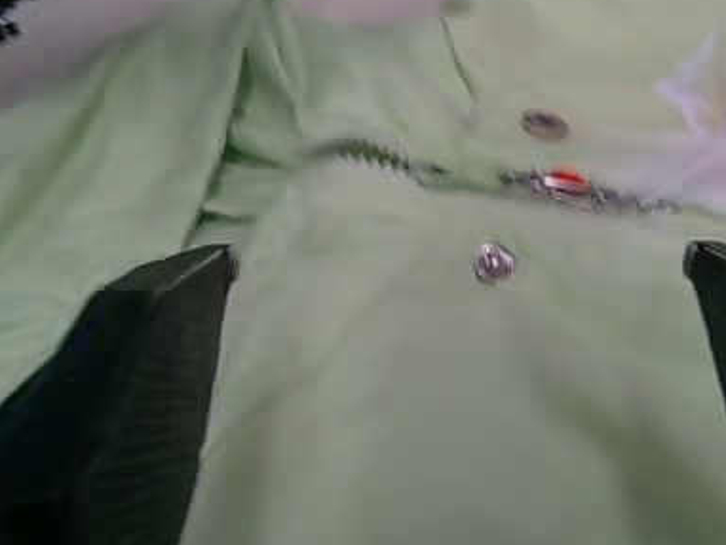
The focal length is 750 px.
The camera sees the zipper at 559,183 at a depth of 205 millimeters.
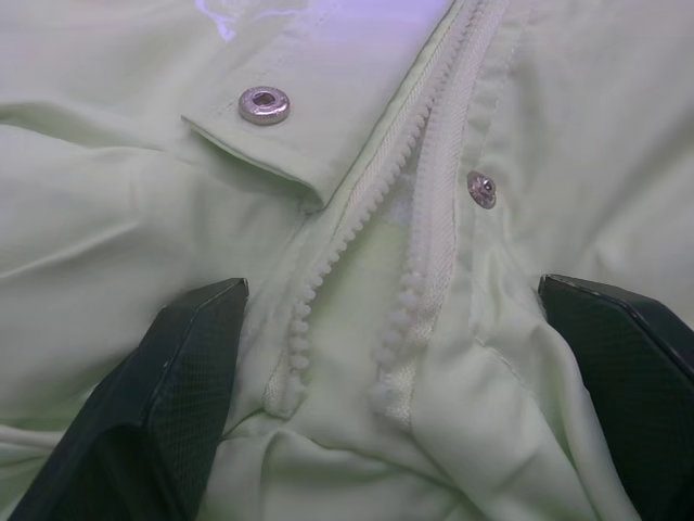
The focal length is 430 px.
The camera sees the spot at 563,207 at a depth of 106 millimeters.
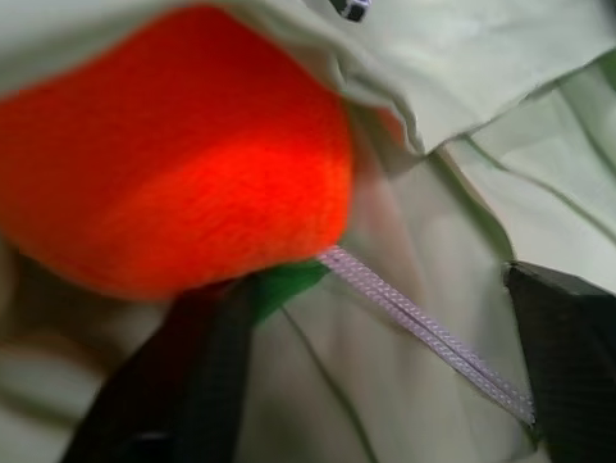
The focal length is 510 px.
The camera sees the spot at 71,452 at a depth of 64 millimeters.
